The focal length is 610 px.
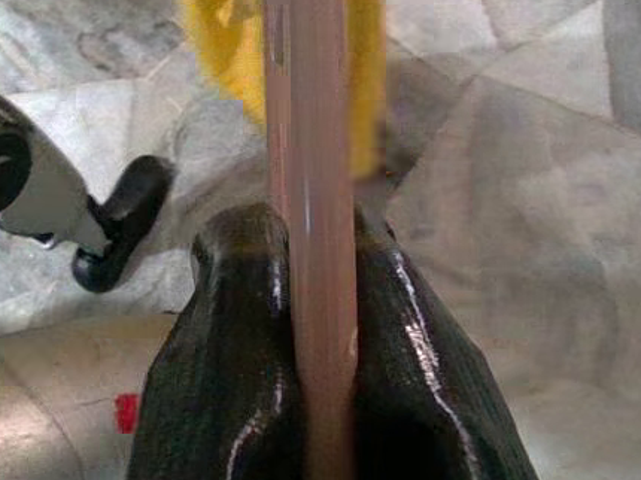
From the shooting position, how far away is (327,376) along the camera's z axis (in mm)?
62

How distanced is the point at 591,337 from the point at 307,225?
2.529 ft

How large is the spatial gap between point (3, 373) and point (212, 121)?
0.623m

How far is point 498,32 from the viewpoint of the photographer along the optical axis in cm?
81.2

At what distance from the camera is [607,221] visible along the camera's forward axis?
30.26 inches

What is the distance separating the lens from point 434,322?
0.065 meters

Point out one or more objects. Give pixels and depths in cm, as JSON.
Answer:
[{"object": "pink bar", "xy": [303, 39], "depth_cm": 6.2}]

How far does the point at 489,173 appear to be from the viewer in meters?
0.785

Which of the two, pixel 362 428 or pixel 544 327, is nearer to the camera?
pixel 362 428

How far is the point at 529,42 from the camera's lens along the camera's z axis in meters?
0.807

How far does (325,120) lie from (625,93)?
2.772ft

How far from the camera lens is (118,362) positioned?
258 mm

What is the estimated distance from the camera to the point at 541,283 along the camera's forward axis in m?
0.762

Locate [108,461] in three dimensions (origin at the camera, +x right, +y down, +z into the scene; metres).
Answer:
(-0.083, 0.087, 0.235)

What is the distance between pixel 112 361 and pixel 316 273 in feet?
0.715

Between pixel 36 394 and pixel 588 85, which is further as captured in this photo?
pixel 588 85

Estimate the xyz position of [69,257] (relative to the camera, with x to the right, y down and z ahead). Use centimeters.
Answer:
(-34.1, 2.4, 80.4)
